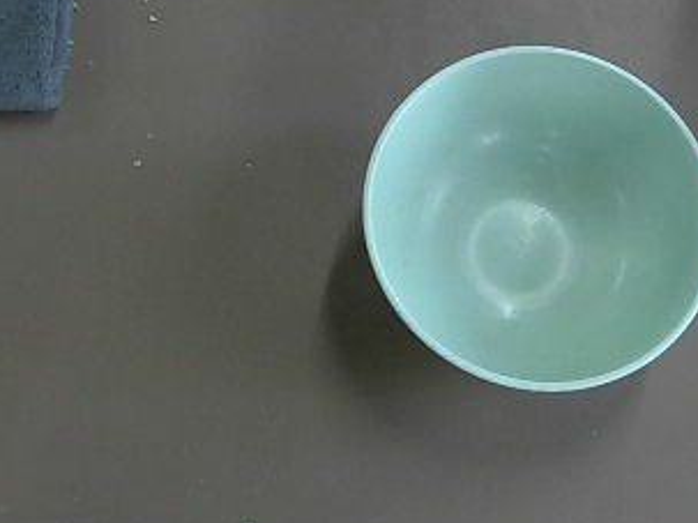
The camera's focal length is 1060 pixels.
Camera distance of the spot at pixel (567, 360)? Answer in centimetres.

~39.7 centimetres

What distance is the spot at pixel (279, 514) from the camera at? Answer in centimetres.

~42.2 centimetres

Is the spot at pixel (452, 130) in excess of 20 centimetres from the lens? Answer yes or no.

yes

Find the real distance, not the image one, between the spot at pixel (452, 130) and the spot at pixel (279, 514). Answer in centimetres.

~16.4 centimetres

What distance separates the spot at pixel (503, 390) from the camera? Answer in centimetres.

~43.3 centimetres

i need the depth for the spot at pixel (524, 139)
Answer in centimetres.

~43.2 centimetres

